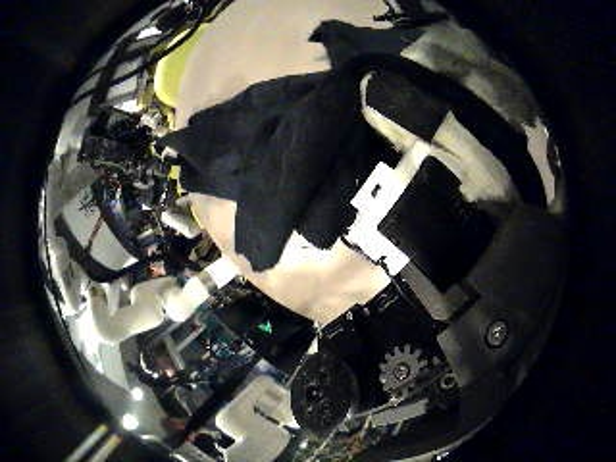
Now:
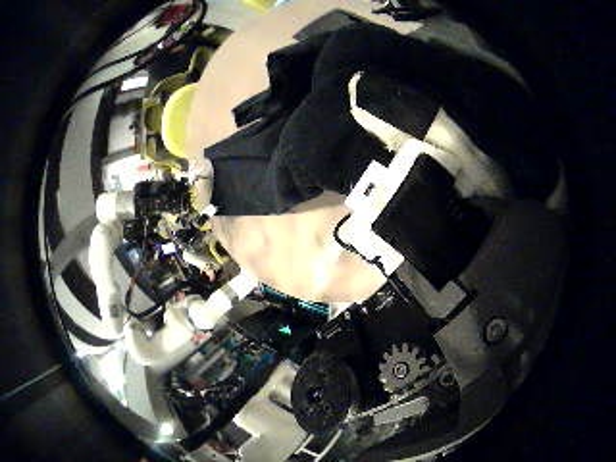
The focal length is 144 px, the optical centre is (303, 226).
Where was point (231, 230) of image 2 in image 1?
[216, 213]
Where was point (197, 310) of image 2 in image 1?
[169, 296]
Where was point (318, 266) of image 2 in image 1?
[325, 291]
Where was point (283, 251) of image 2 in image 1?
[283, 262]
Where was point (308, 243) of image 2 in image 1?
[322, 267]
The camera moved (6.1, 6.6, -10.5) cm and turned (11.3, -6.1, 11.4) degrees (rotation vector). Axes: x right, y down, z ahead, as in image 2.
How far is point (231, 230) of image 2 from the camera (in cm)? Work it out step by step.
In image 1: (216, 213)
Lens distortion: too large to triangulate
Estimated depth ≈ 47.7 cm
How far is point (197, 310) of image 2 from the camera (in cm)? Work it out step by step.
In image 1: (169, 296)
Lens distortion: too large to triangulate
Estimated depth ≈ 41.4 cm
